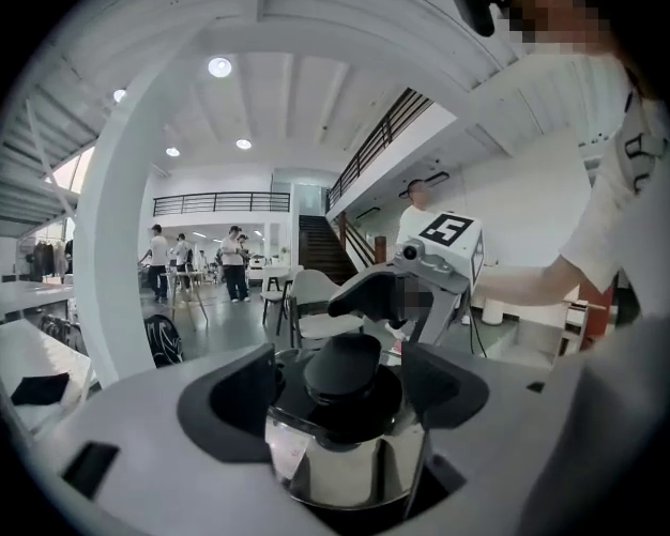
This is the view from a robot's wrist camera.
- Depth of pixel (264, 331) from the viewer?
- About 182.8 cm
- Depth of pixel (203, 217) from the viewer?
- About 460.7 cm
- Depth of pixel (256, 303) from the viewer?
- About 305.6 cm
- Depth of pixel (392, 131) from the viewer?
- About 230.9 cm
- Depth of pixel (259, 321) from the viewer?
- About 213.0 cm
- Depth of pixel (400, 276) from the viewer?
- About 18.4 cm
